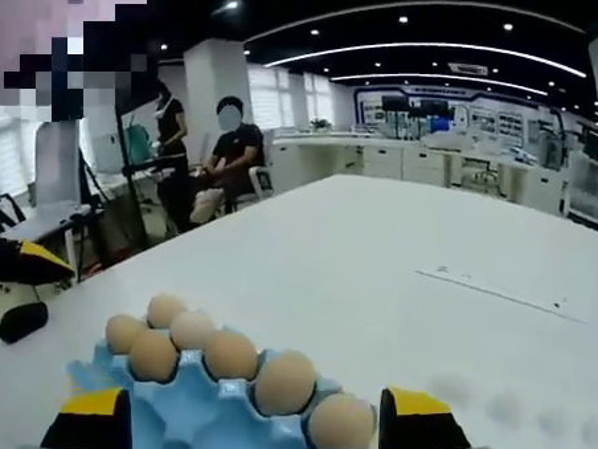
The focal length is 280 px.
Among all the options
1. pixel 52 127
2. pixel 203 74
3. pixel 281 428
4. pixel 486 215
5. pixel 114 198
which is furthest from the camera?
pixel 203 74

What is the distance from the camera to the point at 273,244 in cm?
48.5

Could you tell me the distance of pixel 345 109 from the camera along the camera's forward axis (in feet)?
21.192

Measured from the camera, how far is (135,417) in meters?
0.134

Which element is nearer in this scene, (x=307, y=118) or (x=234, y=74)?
(x=234, y=74)

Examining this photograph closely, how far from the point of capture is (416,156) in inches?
92.47

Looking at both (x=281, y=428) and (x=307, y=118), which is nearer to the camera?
(x=281, y=428)

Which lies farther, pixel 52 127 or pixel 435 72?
pixel 435 72

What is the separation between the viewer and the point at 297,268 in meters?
0.400

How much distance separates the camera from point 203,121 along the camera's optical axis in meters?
3.953

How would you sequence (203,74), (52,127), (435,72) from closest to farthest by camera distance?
(52,127), (203,74), (435,72)

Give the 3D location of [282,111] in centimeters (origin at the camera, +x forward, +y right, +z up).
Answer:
(604.9, -30.2, 259.1)

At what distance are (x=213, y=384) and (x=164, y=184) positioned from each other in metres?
1.989

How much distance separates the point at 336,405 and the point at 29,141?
15.598 ft

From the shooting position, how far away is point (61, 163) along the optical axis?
42.2 cm

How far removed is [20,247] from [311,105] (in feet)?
22.286

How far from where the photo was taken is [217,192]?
155.6cm

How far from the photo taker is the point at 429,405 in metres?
0.079

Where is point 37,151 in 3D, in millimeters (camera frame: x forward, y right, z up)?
(506, -707, 245)

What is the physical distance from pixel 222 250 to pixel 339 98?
681.8 centimetres

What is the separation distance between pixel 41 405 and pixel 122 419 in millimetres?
235

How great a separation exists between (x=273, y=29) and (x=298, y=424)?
4.810 metres

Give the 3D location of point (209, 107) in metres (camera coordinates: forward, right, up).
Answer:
(3.826, -1.272, 1.807)
